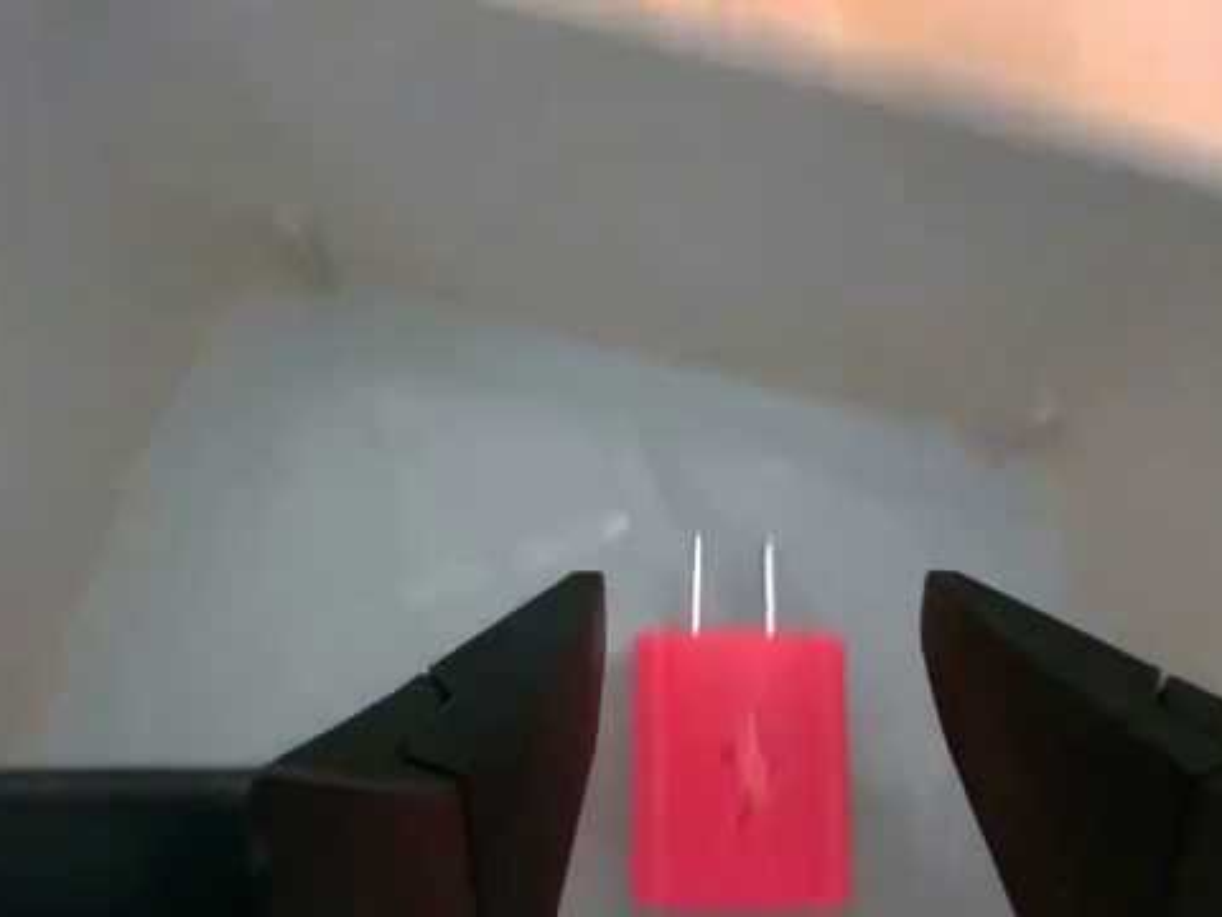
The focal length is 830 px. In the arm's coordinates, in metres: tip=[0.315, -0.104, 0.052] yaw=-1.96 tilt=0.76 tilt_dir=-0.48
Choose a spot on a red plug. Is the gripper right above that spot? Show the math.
Red plug: at (744, 734)
Where the gripper would land: (749, 621)
Offset right in the image: about -0.001 m
Offset up in the image: about -0.016 m
Image right, in the arm's axes = (cos(yaw), sin(yaw)) = (cos(-1.96), sin(-1.96)) = (-0.379, -0.925)
Image up, in the arm's axes = (-sin(yaw), cos(yaw)) = (0.925, -0.379)
Move = offset right * image right + offset up * image up = -0.001 * (-0.379, -0.925) + (-0.016) * (0.925, -0.379) = (-0.014, 0.007) m
Goal = tip + move = (0.315, -0.104) + (-0.014, 0.007) = (0.301, -0.097) m
Distance to move = sqrt((-0.014)^2 + 0.007^2) = 0.016 m
Lined up (within 0.02 m)? 0.016 < 0.02, so yes
